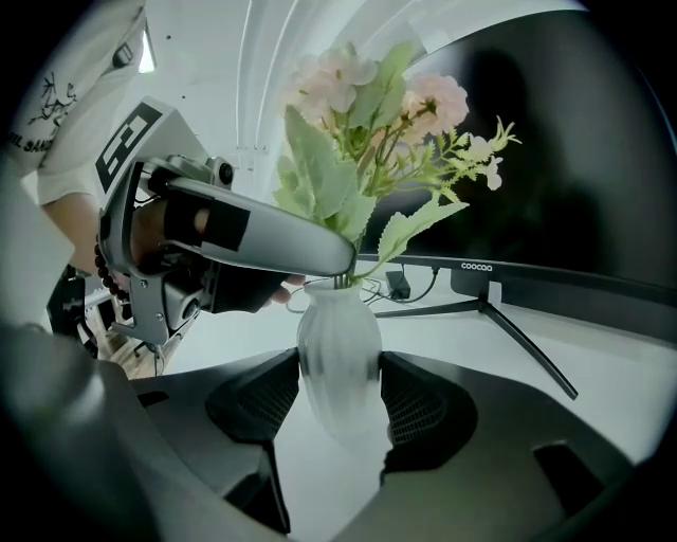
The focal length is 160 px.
Quick one: depth of point (263, 155)?
=> 149.8 cm
What distance is point (330, 240) from the camera at?
=> 7.2 cm
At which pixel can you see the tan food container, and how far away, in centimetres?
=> I don't see a tan food container.
Hey, which is nearer the camera, point (256, 187) or the white ribbed vase?
=> the white ribbed vase
